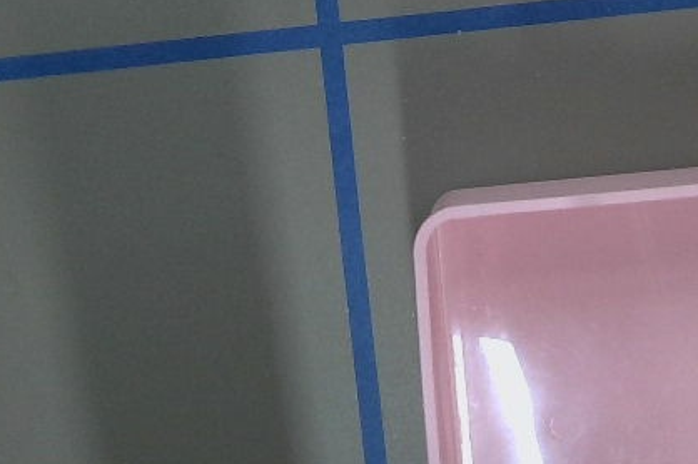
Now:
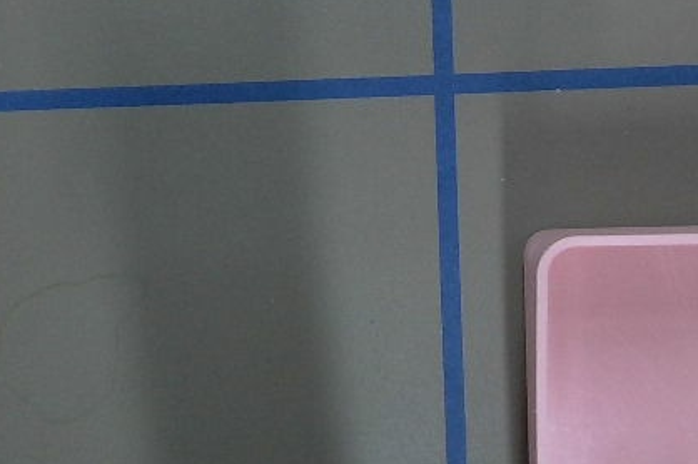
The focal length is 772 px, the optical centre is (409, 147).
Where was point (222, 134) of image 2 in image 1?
[85, 108]
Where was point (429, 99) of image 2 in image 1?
[315, 52]
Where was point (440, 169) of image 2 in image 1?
[332, 131]
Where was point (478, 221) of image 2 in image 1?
[379, 185]
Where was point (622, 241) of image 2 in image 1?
[508, 207]
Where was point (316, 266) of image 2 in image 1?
[203, 247]
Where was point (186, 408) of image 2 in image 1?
[74, 409]
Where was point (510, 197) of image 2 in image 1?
[412, 157]
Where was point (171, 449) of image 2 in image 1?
[63, 455]
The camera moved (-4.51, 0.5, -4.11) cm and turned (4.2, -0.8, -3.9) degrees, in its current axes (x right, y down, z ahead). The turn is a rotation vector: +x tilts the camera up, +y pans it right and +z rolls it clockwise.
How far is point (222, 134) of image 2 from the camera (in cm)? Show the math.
Match in image 1: (85, 108)
Lens distortion: small
Corrected for the turn = (85, 108) rotated by (-4.2, 0.8, 3.9) degrees = (100, 143)
Shift in x = 100 - 222 = -122 px
Pixels from centre = 100 - 409 = -309 px
Depth = (focal length * move right - pixels from centre * move ahead) / shift = (772 * (-4.51) - (-309) * (-4.11)) / (-122) = (-3481.72 - 1269.99) / (-122) = -4751.71 / (-122) = 38.9 cm
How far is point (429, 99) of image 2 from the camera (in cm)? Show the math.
Match in image 1: (315, 52)
Lens distortion: small
Corrected for the turn = (315, 52) rotated by (-4.2, 0.8, 3.9) degrees = (331, 103)
Shift in x = 331 - 429 = -98 px
Pixels from centre = 331 - 409 = -78 px
Depth = (focal length * move right - pixels from centre * move ahead) / shift = (772 * (-4.51) - (-78) * (-4.11)) / (-98) = (-3481.72 - 320.58) / (-98) = -3802.3 / (-98) = 38.8 cm
